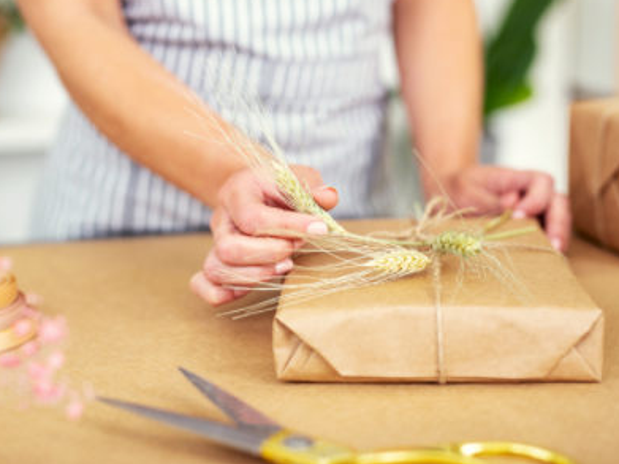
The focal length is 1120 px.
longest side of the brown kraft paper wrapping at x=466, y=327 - 7.7 in
